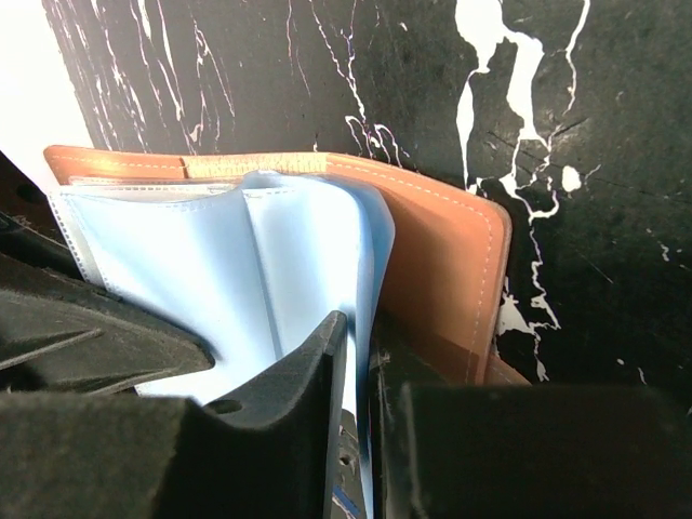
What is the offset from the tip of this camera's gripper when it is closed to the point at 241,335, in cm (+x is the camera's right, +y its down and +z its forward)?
(-3.6, 0.6, 0.5)

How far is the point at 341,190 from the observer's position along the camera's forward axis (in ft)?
0.416

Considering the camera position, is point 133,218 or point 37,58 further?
point 37,58

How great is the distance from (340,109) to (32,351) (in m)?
0.123

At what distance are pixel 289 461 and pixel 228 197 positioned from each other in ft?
0.271

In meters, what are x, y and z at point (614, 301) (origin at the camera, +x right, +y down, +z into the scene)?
(0.051, 0.008, 0.084)

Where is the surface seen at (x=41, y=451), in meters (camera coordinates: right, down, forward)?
(-0.020, 0.013, 0.032)

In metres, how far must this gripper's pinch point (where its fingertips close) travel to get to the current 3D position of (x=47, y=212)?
0.111

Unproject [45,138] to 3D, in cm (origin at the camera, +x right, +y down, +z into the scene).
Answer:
(-34.4, -13.9, 56.3)

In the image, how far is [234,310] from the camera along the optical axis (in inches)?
5.85

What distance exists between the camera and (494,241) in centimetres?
10.2

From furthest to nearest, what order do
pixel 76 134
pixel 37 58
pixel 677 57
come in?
pixel 76 134 > pixel 37 58 > pixel 677 57

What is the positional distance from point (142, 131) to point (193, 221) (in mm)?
252

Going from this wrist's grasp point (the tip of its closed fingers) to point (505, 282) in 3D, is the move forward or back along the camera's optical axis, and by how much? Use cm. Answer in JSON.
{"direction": "back", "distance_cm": 4.3}

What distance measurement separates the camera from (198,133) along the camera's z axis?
244mm

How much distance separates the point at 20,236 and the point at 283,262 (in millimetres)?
88

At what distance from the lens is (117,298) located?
152mm

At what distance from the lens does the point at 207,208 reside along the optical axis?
13.1 centimetres

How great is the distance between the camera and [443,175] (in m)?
0.110

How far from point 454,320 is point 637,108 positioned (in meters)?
0.068

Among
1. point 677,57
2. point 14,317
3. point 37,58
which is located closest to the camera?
point 677,57

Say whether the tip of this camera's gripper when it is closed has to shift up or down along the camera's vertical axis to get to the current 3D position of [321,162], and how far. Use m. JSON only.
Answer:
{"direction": "up", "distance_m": 0.049}

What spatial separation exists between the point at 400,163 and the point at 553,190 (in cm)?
4.5

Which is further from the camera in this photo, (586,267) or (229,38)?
(229,38)

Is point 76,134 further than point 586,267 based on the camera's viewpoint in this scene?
Yes

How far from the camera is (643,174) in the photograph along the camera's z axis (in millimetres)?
72

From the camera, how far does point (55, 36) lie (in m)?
0.502
